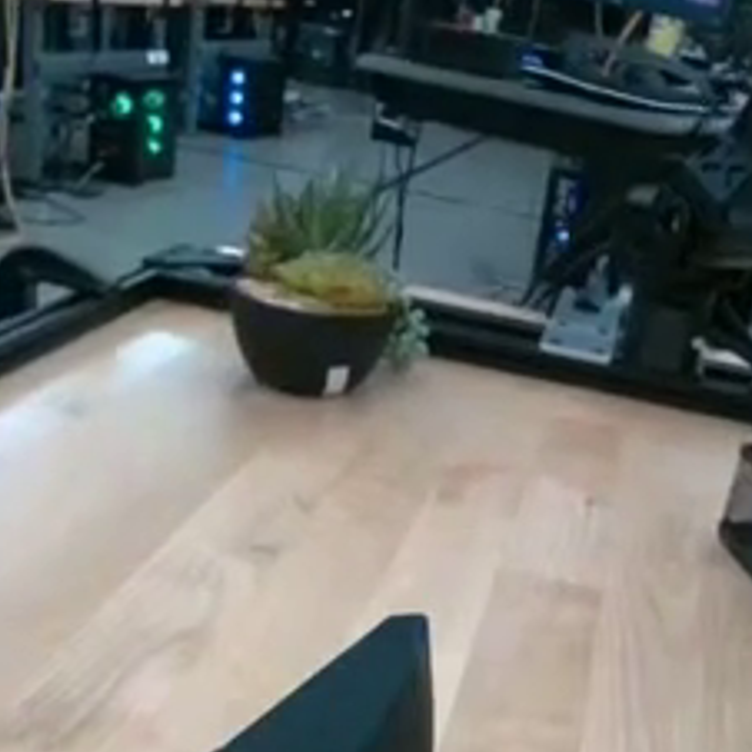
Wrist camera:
[request] Can the hand, opened 40 mm, get around the small potted plant? Reply YES or NO.
[reply] NO
[request] Where along the depth axis is the small potted plant, counting from the camera?
[reply] 617 mm
